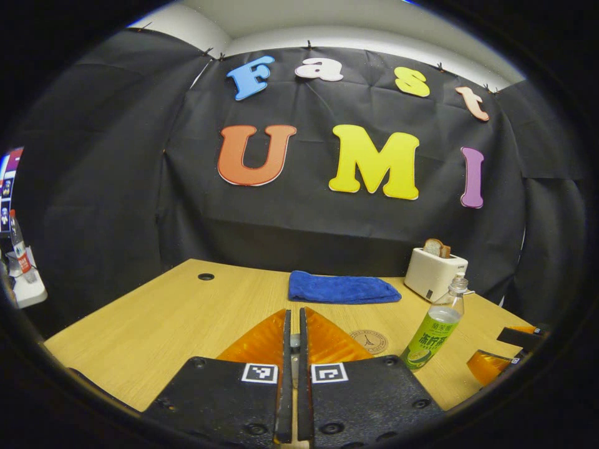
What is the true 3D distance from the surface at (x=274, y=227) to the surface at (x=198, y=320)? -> Best guess: 17.1 in.
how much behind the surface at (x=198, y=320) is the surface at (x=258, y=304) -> Around 4.7 in, I think.
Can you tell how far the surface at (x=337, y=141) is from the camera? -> It's 26.6 in away.
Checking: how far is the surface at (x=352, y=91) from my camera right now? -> Around 26.0 in.
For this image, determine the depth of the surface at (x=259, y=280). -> Its depth is about 23.6 in.
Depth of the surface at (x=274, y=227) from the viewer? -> It's about 27.1 in away.
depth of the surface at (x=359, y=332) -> Around 14.0 in.
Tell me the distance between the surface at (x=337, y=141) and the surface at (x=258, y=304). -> About 26.1 in apart.
